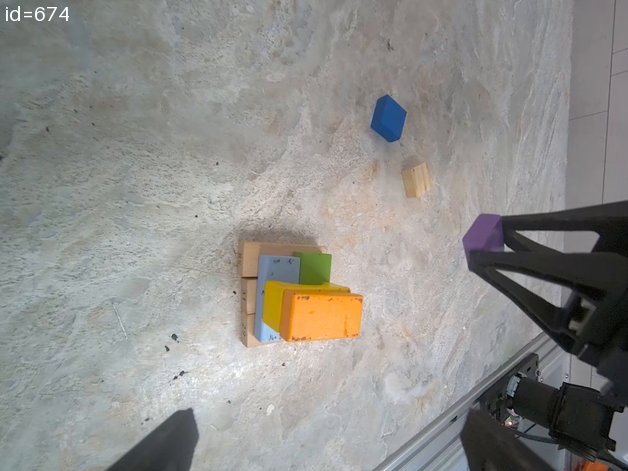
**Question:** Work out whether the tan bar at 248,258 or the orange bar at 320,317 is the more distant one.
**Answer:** The tan bar.

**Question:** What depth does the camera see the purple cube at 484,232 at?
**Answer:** 19.4 cm.

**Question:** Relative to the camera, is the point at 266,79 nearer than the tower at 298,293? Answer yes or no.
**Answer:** No.

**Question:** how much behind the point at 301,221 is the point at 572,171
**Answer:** 37.2 cm.

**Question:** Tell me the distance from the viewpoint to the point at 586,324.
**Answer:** 14.5 cm.

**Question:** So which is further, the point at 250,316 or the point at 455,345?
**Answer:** The point at 455,345.

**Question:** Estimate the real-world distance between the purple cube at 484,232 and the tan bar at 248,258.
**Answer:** 17.0 cm.

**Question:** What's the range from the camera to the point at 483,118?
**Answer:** 41.0 cm.

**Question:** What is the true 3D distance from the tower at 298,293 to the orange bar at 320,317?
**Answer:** 2.3 cm.

